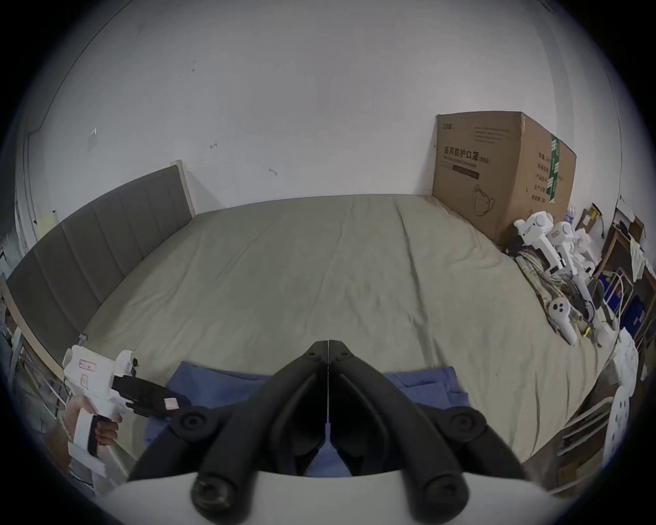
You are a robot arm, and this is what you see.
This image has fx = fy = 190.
Point <255, 156> — depth?
90.5 centimetres
please estimate depth for point <244, 392>
21.4 centimetres
What's the distance from my viewpoint to point <255, 361>?
27.4 centimetres
What's the as-the-crow-flies distance from point <244, 392> to point <255, 156>?
106.4 centimetres
Tell me the distance from the camera to point <205, 132>.
79.0 centimetres
